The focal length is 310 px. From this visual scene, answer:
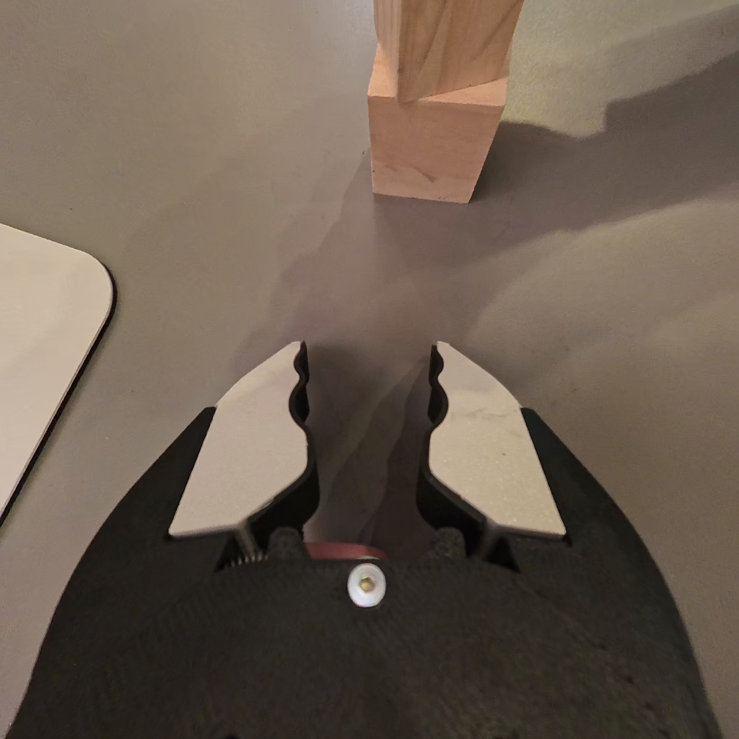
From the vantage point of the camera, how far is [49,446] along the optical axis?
0.481ft

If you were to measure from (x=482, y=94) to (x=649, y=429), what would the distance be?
154 millimetres

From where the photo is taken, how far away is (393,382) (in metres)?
0.146

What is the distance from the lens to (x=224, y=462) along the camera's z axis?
0.073 meters

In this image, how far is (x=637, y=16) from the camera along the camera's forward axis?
17.9cm

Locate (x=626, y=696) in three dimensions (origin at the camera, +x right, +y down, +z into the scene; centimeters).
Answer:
(3.2, 4.1, 3.9)

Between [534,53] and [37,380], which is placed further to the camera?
[534,53]

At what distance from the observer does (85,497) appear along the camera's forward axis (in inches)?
5.57

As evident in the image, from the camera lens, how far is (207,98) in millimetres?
182

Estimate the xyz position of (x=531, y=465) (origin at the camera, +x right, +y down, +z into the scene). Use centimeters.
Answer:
(3.8, 2.3, 7.3)

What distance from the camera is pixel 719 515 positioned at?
0.425ft

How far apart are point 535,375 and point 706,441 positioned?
0.250ft

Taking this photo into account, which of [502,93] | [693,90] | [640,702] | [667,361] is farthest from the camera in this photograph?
[693,90]

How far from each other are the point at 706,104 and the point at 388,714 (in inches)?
11.32

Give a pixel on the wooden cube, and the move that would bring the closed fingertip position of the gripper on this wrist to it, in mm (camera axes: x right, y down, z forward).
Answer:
(452, 44), offset (27, -95, -42)

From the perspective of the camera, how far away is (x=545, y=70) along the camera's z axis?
17.5 centimetres

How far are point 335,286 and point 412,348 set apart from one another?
0.165ft

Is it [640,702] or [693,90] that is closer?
[640,702]

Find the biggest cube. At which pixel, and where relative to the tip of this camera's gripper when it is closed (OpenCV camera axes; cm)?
(429,145), offset (2.6, -8.6, -1.0)
